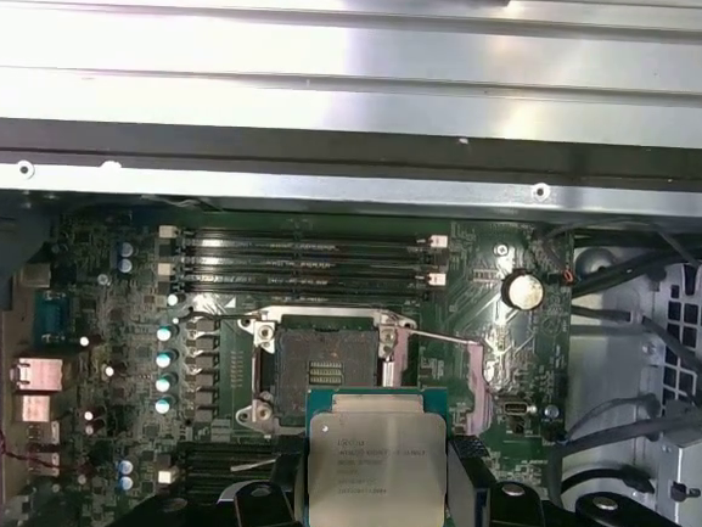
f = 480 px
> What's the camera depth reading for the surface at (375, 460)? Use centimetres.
14.4 cm
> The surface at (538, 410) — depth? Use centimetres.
28.6 cm
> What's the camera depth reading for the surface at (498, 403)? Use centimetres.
28.5 cm
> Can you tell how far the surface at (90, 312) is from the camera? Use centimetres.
27.7 cm
